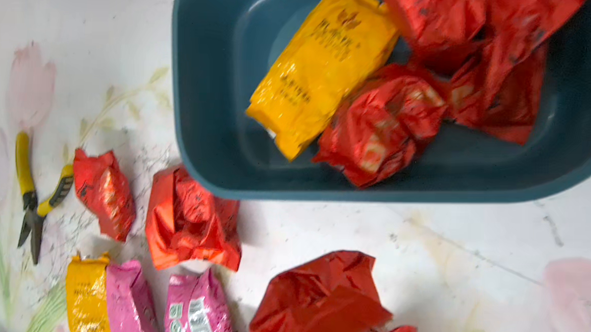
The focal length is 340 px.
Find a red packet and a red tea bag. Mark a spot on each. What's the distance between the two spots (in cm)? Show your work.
Red packet: pixel (191, 221), depth ≈ 28.5 cm
Red tea bag: pixel (382, 128), depth ≈ 20.4 cm
Difference in the image plane ≈ 14.4 cm
Depth difference = 28.5 - 20.4 = 8.1 cm
Straight-line distance = √(difference in the image plane² + depth difference²) = √(14.4² + 8.1²) = 16.5 cm
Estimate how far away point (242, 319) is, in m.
0.304
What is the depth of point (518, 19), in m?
0.170
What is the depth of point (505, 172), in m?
0.203
